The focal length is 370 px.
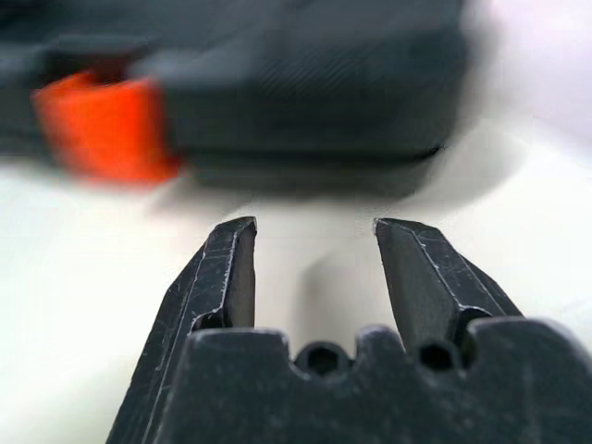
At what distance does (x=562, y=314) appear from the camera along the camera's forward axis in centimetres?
11.7

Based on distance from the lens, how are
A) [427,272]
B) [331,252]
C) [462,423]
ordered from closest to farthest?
[462,423] → [427,272] → [331,252]

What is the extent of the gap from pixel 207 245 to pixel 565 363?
6.6 cm

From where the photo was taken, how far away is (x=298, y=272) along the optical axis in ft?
0.41

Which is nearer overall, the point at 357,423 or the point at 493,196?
the point at 357,423

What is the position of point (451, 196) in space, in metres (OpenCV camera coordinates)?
(0.065, -0.009, 0.148)

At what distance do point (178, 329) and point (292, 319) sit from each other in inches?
2.37

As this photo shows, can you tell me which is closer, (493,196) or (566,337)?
(566,337)

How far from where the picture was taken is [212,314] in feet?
0.20

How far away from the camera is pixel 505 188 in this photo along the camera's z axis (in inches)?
6.02

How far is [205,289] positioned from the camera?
66 millimetres

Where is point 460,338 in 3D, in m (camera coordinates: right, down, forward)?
(0.029, 0.021, 0.063)

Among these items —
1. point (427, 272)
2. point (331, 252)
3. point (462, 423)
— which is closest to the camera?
point (462, 423)

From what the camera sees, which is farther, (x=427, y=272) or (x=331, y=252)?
(x=331, y=252)

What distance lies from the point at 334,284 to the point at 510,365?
0.07 m

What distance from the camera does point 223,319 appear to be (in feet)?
0.20

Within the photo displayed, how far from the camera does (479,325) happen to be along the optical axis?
5.9 centimetres

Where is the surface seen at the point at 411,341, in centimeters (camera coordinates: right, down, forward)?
(2.6, 2.6, 7.9)

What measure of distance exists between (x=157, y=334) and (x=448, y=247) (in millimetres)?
59

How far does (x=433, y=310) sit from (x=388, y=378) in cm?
2.1

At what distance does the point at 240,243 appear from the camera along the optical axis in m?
0.08

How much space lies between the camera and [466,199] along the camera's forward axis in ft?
0.48

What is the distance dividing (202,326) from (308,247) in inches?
2.85
